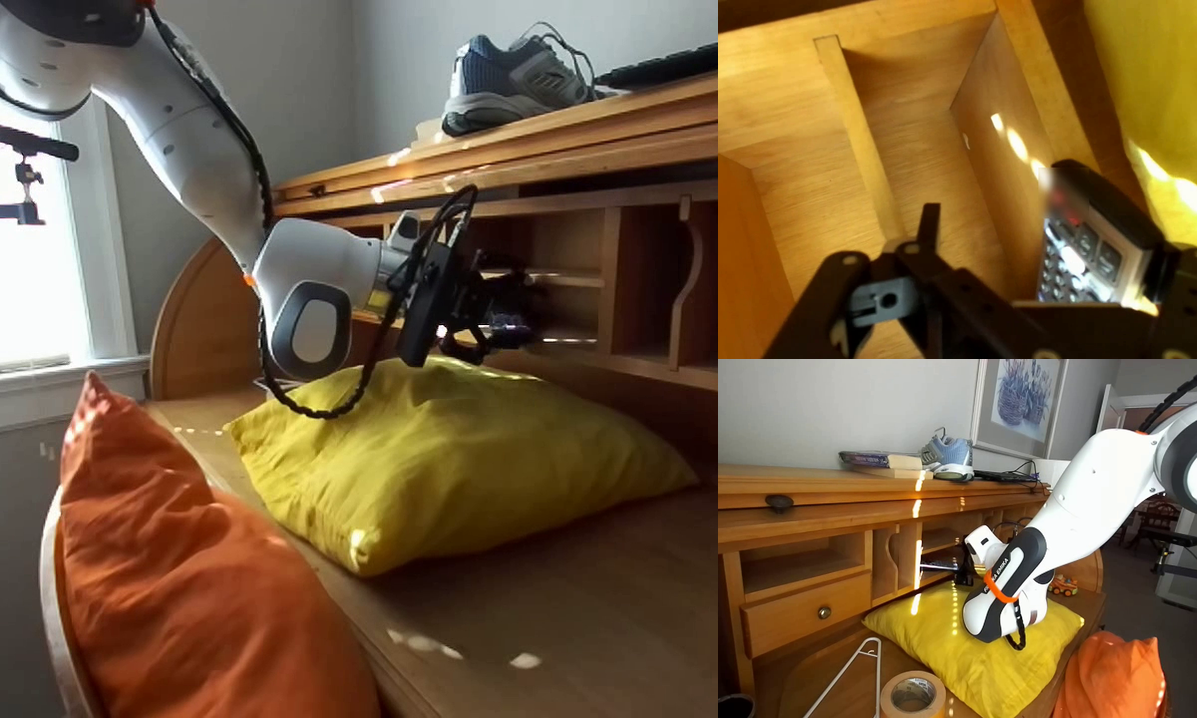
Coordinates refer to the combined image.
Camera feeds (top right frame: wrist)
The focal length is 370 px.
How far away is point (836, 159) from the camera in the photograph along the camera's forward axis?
0.285 metres

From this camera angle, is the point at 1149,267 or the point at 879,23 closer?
the point at 1149,267

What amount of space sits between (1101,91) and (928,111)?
0.158 meters

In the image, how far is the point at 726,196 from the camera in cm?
21.0

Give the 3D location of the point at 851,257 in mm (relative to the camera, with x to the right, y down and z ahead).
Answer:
(-32, 24, 111)

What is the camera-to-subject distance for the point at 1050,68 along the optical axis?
0.172 meters

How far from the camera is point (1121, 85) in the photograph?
0.669ft

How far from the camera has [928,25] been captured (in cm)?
16.4

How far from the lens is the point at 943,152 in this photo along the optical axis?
0.991 ft

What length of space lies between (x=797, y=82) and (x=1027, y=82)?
0.106 metres

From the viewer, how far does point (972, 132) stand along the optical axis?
10.59 inches

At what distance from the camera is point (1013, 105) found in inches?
7.46

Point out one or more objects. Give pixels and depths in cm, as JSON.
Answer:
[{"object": "thin divider", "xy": [855, 135], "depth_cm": 15.1}, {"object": "remote controller", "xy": [1096, 243], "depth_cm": 13.1}]

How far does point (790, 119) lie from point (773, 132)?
0.060 ft

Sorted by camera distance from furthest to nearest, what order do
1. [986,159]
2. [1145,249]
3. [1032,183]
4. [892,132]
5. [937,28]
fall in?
[892,132] → [986,159] → [1032,183] → [937,28] → [1145,249]

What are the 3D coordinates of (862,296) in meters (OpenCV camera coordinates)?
(-0.028, 0.035, 0.109)

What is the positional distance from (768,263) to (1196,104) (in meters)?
0.256

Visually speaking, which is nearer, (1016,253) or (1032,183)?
(1032,183)
